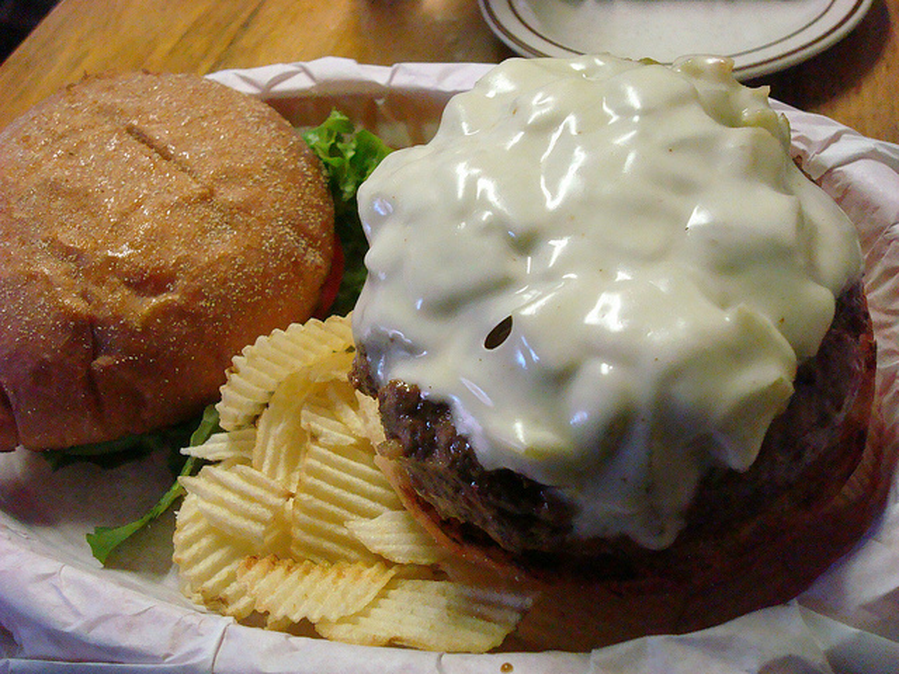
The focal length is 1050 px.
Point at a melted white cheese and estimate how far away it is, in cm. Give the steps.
Pixel: (603, 275)
Edge pixels: (363, 191), (814, 351)
Size in the image = √((814 - 363)² + (351 - 191)²) = 479 px
Actual size ≈ 9.3 cm
Distance from the camera = focal length × actual size / size in the image = 1050 × 9.3 / 479 = 20.4 cm
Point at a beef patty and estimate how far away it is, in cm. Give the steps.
Pixel: (718, 501)
Edge pixels: (423, 501), (865, 434)
Size in the image = √((865 - 423)² + (501 - 434)²) = 447 px
Actual size ≈ 9.1 cm
Distance from the camera = focal length × actual size / size in the image = 1050 × 9.1 / 447 = 21.4 cm
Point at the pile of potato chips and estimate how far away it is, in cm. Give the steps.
Pixel: (320, 514)
Edge pixels: (222, 388), (424, 649)
Size in the image = √((424 - 222)² + (649 - 388)²) = 330 px
Actual size ≈ 8.0 cm
Distance from the camera = focal length × actual size / size in the image = 1050 × 8.0 / 330 = 25.5 cm
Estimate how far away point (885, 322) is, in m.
0.264
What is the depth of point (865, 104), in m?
0.347
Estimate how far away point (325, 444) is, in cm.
26.1
